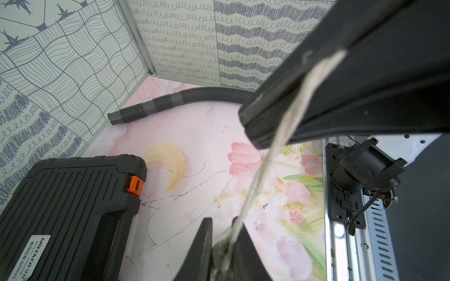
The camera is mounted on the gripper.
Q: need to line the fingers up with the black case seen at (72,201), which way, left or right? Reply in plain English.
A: Relative to my fingers, the black case seen at (72,201) is on my left.
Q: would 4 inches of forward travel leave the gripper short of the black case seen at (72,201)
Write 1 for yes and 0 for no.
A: 1
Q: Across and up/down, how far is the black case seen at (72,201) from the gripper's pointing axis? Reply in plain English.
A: Aligning the claw with the black case seen at (72,201) in the end effector's frame takes 12.9 inches to the left and 7.4 inches down.
